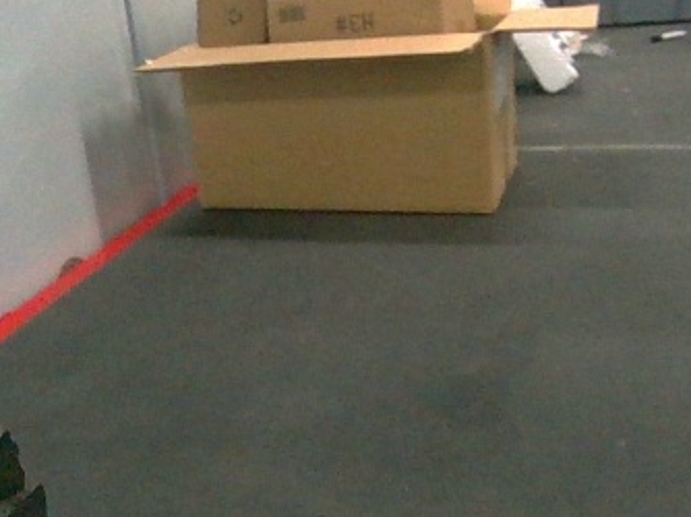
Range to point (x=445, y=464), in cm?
64.0 centimetres
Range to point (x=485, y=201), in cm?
118.3 centimetres
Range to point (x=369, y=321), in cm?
89.4 centimetres
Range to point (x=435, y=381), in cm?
76.1 centimetres
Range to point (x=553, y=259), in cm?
101.0 centimetres
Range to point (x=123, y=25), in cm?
130.3 centimetres
